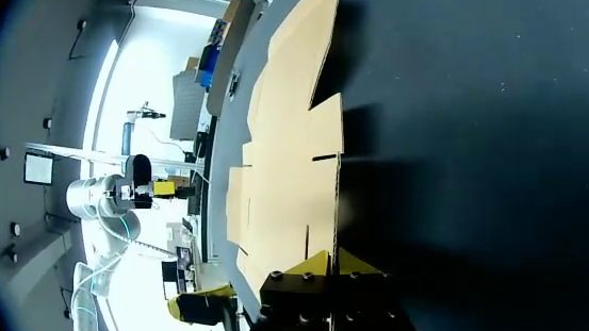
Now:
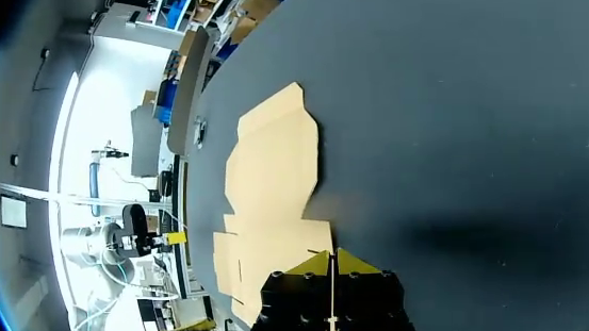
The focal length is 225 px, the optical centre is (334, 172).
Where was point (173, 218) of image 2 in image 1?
[203, 180]
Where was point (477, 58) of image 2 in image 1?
out of view
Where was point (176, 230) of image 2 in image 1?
[205, 191]
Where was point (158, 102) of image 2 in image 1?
[200, 67]
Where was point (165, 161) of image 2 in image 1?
[204, 124]
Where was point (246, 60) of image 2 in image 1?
[285, 1]
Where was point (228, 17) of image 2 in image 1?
out of view
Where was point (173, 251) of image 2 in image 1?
[200, 213]
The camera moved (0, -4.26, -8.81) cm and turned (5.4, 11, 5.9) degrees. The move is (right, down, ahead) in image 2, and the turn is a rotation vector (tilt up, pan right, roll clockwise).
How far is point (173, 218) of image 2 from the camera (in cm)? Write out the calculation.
Match in image 1: (203, 180)
Lens distortion: too large to triangulate
Depth by eye ≈ 113.5 cm
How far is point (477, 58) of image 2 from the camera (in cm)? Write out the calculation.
Match in image 1: out of view, so can't triangulate
Depth by eye ≈ 13.8 cm
